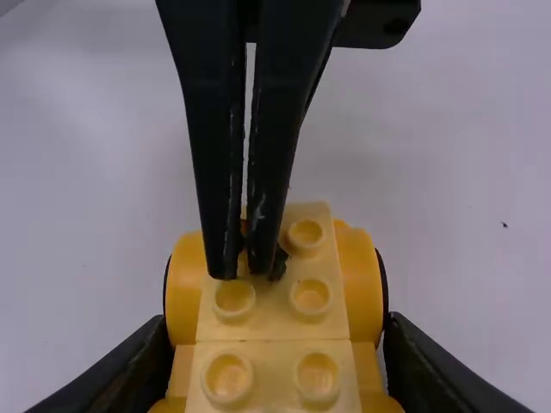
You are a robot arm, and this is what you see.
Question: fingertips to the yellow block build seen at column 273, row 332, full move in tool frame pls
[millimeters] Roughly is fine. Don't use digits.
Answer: one millimetre left, twenty-one millimetres up, twenty millimetres back

